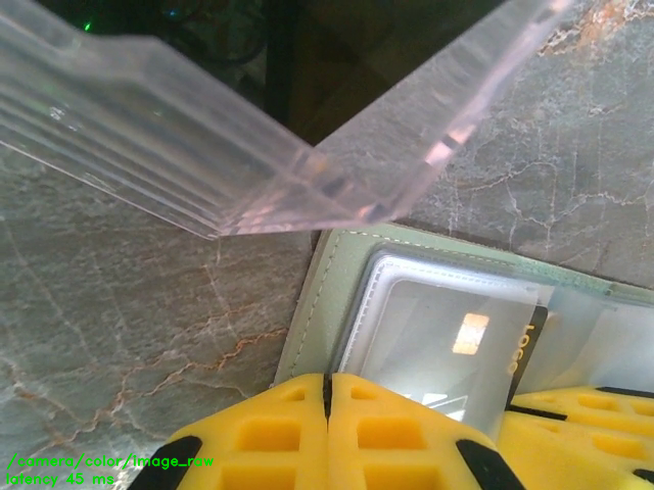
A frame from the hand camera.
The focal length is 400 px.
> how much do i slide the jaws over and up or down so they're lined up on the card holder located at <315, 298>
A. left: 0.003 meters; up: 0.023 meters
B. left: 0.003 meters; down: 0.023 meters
A. left: 0.003 meters; up: 0.023 meters
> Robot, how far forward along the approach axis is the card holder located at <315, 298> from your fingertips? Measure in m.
0.005 meters.
